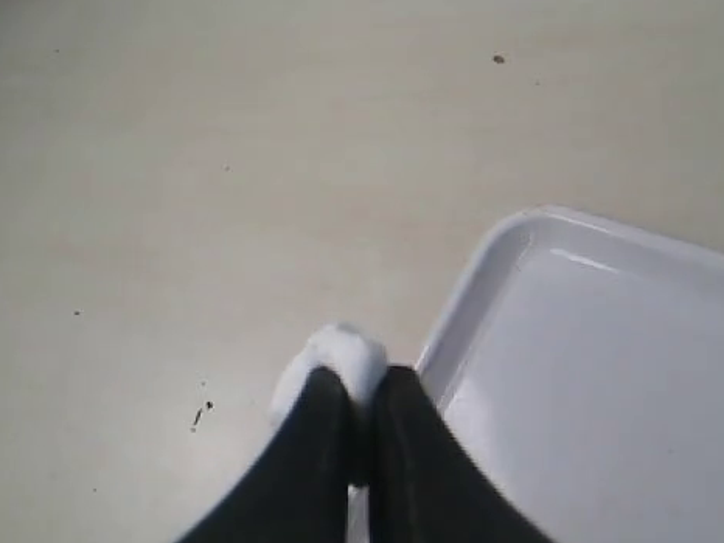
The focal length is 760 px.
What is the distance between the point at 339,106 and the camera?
45.1 cm

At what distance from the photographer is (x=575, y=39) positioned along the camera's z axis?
1.248ft

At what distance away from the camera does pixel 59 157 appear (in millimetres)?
593

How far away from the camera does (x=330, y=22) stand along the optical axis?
0.49 meters

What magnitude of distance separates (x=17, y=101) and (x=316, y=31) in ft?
1.08

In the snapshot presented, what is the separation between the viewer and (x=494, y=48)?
405 millimetres

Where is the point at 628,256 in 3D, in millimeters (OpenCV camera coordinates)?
(109, -6, 313)

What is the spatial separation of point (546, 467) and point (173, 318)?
9.28 inches

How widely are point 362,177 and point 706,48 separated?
179 millimetres

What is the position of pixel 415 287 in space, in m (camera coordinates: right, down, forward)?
(0.026, 0.008, 0.365)

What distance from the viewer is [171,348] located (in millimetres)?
435

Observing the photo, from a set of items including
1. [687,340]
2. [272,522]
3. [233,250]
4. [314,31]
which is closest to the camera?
[272,522]

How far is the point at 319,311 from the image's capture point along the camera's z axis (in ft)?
1.28

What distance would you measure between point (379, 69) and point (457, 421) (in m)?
0.22

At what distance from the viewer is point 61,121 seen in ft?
2.03

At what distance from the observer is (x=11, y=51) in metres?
0.73

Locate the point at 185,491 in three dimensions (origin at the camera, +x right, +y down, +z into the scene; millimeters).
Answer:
(-86, 107, 385)

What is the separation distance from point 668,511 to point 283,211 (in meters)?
0.25

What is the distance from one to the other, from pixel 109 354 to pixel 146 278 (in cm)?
5.0

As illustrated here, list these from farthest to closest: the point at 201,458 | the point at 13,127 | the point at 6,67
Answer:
1. the point at 6,67
2. the point at 13,127
3. the point at 201,458

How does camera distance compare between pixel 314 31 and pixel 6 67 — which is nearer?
pixel 314 31

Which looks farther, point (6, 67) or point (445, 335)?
point (6, 67)

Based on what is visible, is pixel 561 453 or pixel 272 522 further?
pixel 561 453
